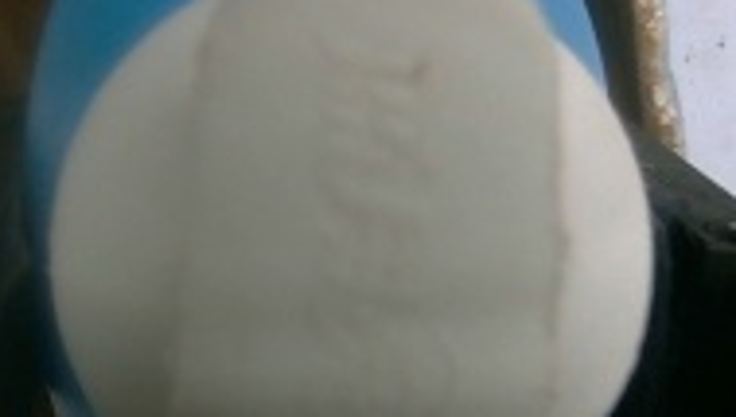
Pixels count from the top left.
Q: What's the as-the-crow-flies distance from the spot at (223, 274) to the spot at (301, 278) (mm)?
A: 6 millimeters
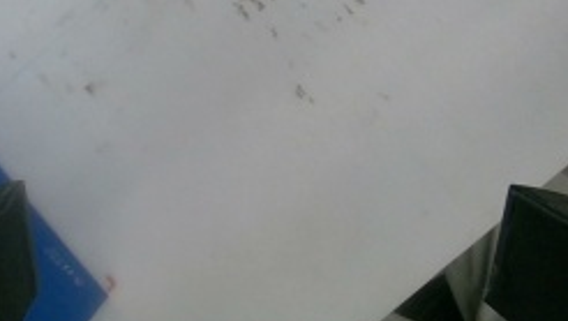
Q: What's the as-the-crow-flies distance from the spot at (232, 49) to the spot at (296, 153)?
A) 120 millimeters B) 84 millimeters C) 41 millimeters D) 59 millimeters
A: B) 84 millimeters
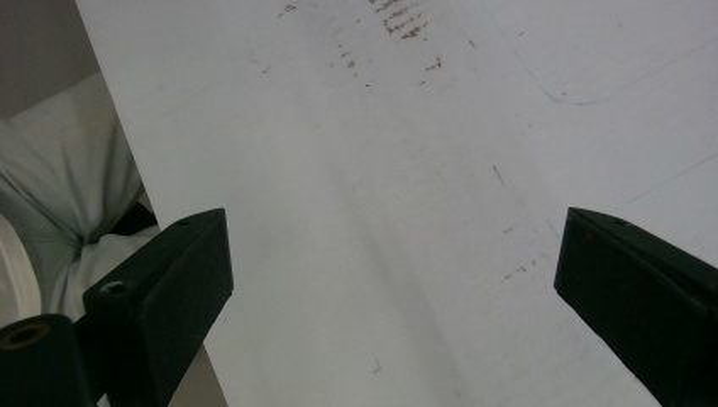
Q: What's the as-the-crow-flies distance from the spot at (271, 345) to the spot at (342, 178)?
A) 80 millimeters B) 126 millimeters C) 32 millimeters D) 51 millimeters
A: B) 126 millimeters
